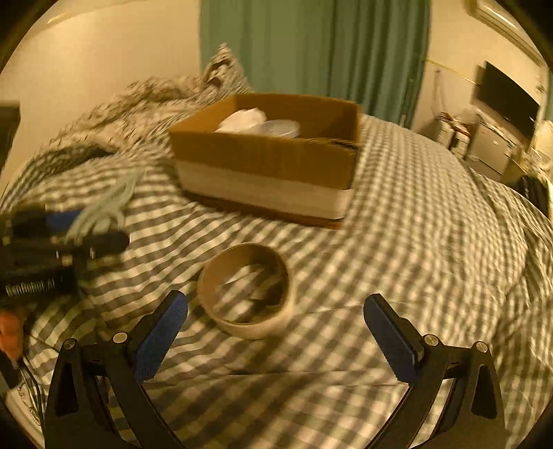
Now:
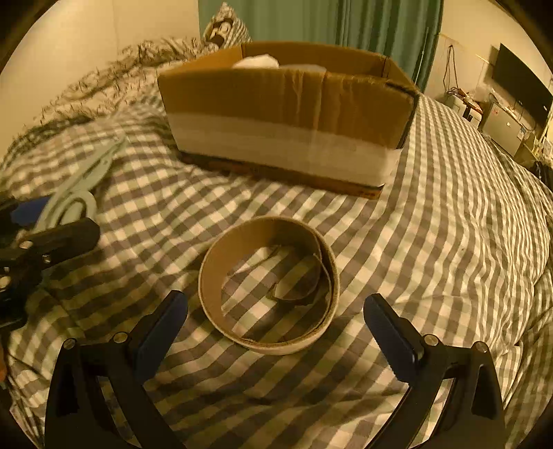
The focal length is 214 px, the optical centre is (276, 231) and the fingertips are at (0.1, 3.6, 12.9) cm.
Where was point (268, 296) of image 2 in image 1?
[248, 299]
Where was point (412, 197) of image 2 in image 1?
[366, 225]
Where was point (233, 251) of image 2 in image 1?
[224, 267]
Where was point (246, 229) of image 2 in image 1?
[233, 251]
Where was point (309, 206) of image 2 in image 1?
[283, 236]
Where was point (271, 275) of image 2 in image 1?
[250, 285]
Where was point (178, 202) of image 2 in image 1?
[184, 231]
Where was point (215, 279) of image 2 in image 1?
[211, 286]
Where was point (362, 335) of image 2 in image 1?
[315, 328]
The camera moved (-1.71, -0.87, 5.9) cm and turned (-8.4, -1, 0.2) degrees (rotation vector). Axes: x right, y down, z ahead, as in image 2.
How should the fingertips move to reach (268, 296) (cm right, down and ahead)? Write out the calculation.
Same point in image 1: (248, 299)
Lens distortion: small
Corrected for the turn = (248, 299) rotated by (8.4, 1, -0.2) degrees = (253, 266)
Shift in y = 266 - 296 = -30 px
Pixels from centre = 266 - 231 = 35 px
Depth = (focal length · move down - pixels from centre · move ahead) / shift = (214 · (-0.87) - 35 · 5.9) / (-30) = (-186.18 - 206.5) / (-30) = -392.68 / (-30) = 13.1 cm
Right of the camera ≈ -0.4 cm
Down from the camera ≈ 4.1 cm
Offset = (right, down, depth) - fingertips = (-0.4, 4.1, 13.1) - (0.1, 3.6, 12.9) = (-0.5, 0.5, 0.2) cm
Between the fingers? yes
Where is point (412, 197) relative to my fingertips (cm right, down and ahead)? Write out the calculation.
Same point in image 1: (366, 225)
Lens distortion: too large to triangulate
Depth ≈ 17.1 cm
Right of the camera ≈ 12.9 cm
Down from the camera ≈ -3.3 cm
Offset = (right, down, depth) - fingertips = (12.9, -3.3, 17.1) - (0.1, 3.6, 12.9) = (12.8, -6.9, 4.2) cm
Between the fingers? no
